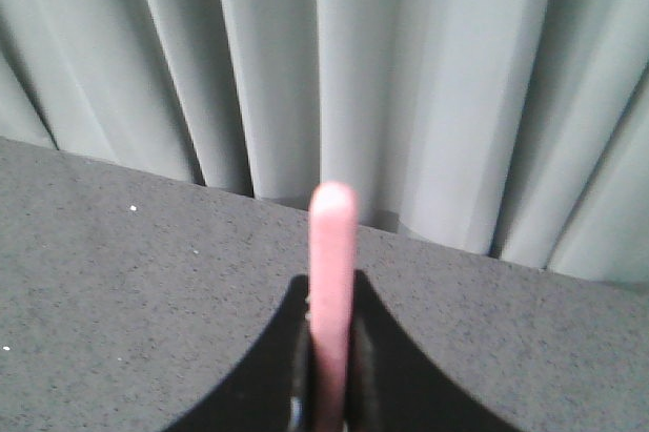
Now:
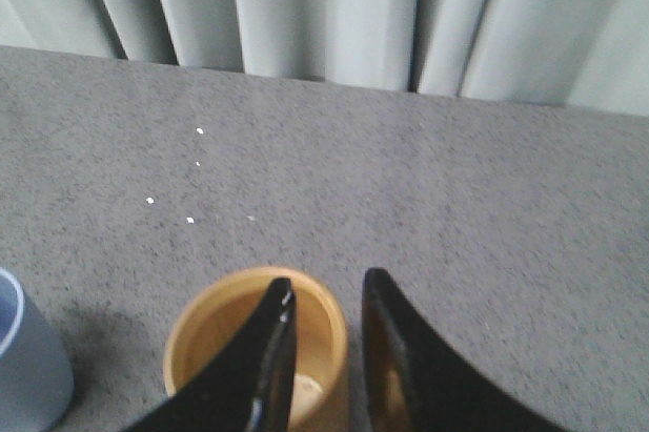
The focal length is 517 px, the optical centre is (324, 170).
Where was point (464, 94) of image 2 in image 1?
[554, 268]
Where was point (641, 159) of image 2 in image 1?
out of view
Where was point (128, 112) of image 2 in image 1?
[204, 253]
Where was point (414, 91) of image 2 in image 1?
[497, 258]
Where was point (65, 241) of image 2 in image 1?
[134, 413]
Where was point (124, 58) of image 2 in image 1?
[203, 185]
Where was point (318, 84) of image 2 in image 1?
[396, 237]
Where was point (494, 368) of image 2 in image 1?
out of view
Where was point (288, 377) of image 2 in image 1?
on the gripper
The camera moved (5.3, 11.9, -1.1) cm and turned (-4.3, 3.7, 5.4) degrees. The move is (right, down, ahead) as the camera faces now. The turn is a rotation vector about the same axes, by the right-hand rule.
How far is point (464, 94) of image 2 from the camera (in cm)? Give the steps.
Same point in image 1: (554, 268)
Lens distortion: small
With the camera's turn undone = (554, 268) rotated by (4.3, -3.7, -5.4) degrees = (519, 207)
Shift in y = 207 - 94 = 113 px
Pixels from centre = 207 - 170 = 37 px
Depth = (focal length * move down - pixels from centre * move ahead) / shift = (517 * 11.9 - 37 * (-1.1)) / 113 = (6152.3 - (-40.7)) / 113 = 6193 / 113 = 54.8 cm
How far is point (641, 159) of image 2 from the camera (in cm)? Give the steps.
Same point in image 1: out of view, so can't triangulate
Depth: about 47.7 cm
